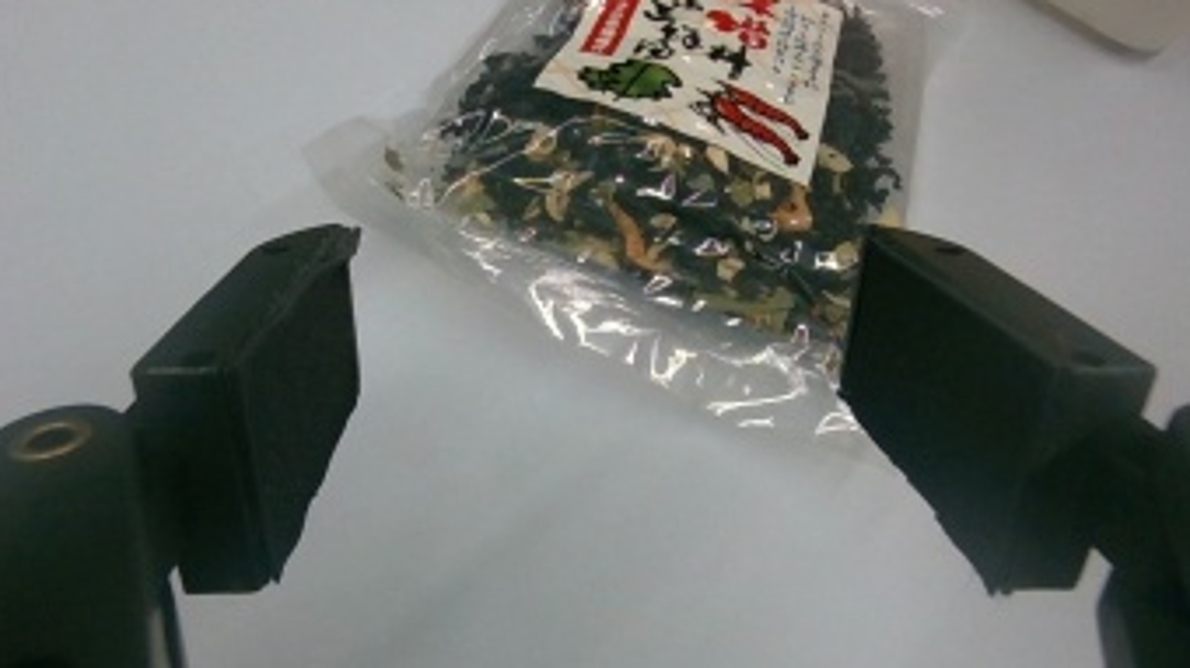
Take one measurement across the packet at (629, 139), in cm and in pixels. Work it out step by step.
True size ≈ 17.1 cm
Edges: (441, 81), (896, 221)
Size in pixels = √((896 - 441)² + (221 - 81)²) = 476 px
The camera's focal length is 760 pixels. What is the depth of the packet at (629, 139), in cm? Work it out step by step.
Distance from the camera = focal length · true size / size in pixels = 760 · 17.1 / 476 = 27.3 cm
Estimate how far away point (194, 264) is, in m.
0.238
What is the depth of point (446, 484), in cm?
20.7
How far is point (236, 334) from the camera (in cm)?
7.8
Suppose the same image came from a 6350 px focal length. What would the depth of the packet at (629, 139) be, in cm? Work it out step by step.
Distance from the camera = focal length · true size / size in pixels = 6350 · 17.1 / 476 = 228.1 cm
